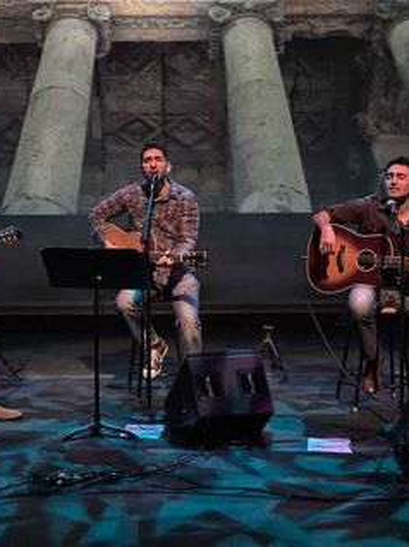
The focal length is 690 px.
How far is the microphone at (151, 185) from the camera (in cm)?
528.1
